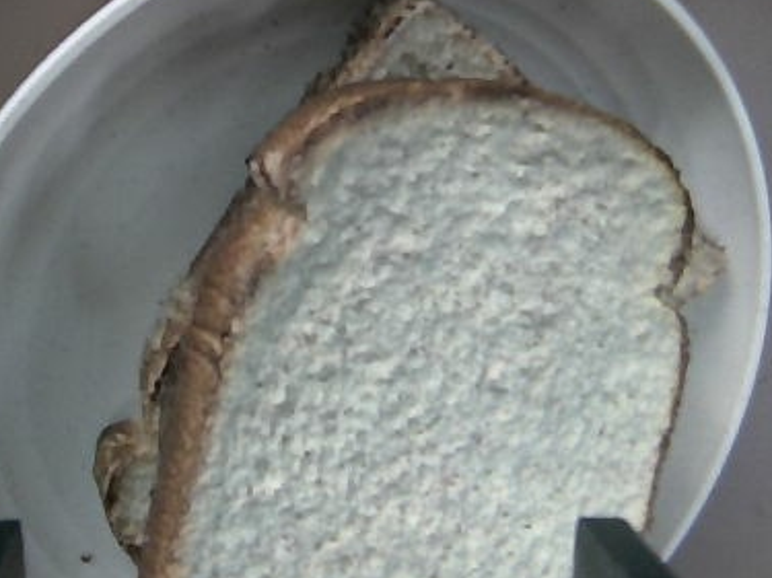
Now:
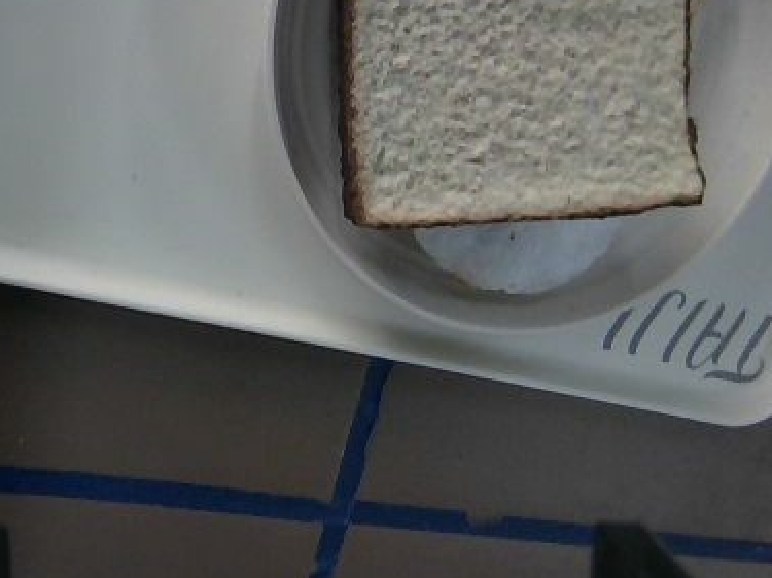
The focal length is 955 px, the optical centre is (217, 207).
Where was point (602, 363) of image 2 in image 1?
out of view
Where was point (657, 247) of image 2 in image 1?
out of view
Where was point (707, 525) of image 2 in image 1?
out of view
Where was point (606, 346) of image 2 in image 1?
out of view
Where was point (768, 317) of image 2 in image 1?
out of view
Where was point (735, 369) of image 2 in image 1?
out of view
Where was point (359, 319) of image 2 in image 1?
out of view
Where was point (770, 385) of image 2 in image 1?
out of view
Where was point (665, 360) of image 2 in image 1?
out of view
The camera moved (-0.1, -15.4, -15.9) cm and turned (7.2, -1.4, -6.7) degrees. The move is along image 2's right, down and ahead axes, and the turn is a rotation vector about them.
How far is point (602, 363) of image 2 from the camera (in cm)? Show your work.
In image 1: out of view, so can't triangulate
Depth by eye ≈ 37.1 cm
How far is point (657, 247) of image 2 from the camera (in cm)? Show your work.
In image 1: out of view, so can't triangulate
Depth by eye ≈ 36.6 cm
